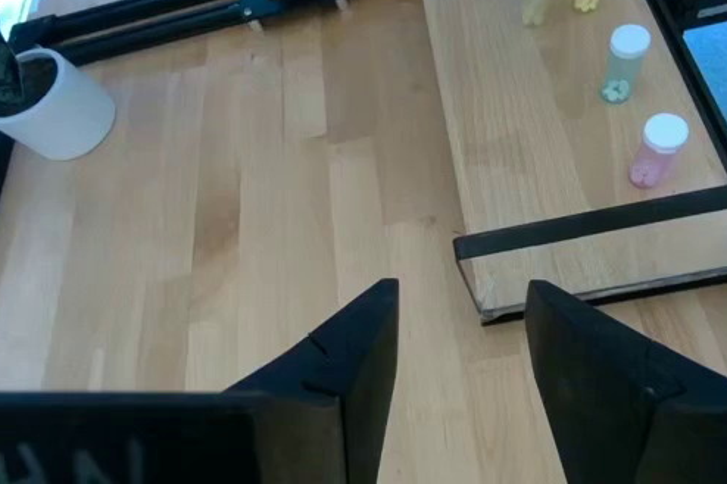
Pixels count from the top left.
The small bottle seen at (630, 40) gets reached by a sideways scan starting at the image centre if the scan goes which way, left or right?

Right

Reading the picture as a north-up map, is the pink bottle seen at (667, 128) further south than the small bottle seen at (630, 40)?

Yes

